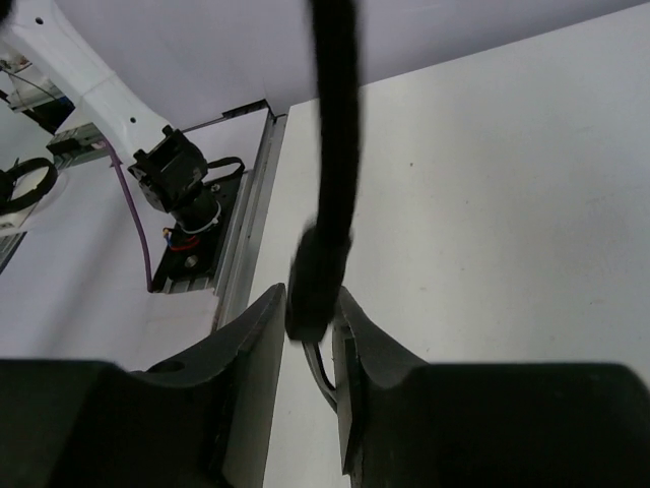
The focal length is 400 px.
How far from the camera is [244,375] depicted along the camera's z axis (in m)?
0.072

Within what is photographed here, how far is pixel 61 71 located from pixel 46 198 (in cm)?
56.6

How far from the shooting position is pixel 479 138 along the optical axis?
519mm

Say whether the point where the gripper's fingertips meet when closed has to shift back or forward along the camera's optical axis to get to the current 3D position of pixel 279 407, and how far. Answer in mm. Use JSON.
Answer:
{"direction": "forward", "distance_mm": 226}

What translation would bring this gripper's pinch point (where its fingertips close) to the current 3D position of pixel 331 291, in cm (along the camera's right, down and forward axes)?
(0.8, -0.4, -2.4)

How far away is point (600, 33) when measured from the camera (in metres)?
0.576

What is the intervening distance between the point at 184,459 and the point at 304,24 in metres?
0.739

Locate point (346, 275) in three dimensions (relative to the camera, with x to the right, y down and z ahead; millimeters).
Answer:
(24, 28, 450)

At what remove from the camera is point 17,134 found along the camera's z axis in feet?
4.196

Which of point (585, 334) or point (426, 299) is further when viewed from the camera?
point (426, 299)

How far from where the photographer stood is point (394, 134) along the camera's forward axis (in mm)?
587

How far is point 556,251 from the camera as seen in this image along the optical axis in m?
0.381

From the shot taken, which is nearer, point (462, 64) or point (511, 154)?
point (511, 154)

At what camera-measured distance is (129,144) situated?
0.455 metres

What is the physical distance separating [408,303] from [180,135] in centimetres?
34.0

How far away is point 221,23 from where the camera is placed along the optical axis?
672 millimetres

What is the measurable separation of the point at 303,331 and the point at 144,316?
0.448 metres

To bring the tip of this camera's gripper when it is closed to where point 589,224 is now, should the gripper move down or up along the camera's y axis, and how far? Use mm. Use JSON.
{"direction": "up", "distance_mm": 42}

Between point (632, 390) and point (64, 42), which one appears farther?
point (64, 42)

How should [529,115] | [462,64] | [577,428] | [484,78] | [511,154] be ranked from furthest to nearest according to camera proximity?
[462,64], [484,78], [529,115], [511,154], [577,428]

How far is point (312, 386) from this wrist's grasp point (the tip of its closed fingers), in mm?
255

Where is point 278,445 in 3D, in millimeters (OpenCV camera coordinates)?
(-42, 174, 353)

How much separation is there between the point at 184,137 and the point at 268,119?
0.290m

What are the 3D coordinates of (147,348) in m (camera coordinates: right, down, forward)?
(-0.216, 0.119, 0.480)

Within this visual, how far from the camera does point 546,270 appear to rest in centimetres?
37.2

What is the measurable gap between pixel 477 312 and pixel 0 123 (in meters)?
1.546

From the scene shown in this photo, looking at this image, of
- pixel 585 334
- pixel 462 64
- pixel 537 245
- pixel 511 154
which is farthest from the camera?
pixel 462 64
